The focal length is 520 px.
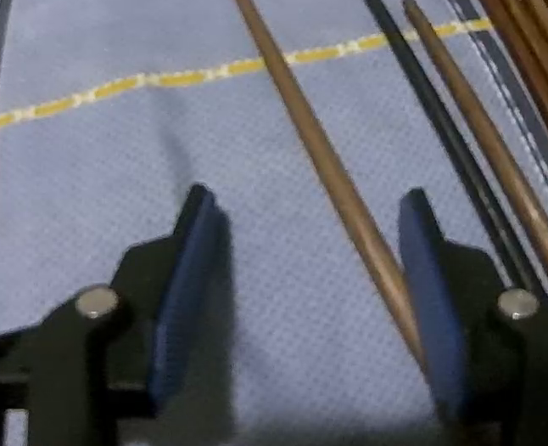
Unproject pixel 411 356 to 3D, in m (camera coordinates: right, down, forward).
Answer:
(0.030, 0.031, 0.113)

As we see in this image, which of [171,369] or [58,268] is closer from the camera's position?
[171,369]

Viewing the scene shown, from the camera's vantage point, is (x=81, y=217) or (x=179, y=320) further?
(x=81, y=217)

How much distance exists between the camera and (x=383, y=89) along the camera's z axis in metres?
0.144

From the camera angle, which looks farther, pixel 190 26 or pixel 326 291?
pixel 190 26

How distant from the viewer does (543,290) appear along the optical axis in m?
0.118

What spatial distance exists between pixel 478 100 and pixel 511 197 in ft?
0.105

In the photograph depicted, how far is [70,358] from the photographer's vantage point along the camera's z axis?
0.074 metres

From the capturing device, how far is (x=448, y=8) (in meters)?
0.158

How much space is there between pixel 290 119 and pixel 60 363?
0.303ft

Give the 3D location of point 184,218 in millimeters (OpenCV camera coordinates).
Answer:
(-19, -1, 111)

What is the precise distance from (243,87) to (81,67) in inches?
2.10

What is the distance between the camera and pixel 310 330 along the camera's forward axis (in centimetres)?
11.7

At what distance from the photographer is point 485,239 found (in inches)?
4.89

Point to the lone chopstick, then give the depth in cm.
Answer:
(320, 154), 13.5 cm

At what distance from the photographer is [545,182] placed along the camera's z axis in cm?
13.0

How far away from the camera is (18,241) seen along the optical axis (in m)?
0.127

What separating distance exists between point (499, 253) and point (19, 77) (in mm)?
150
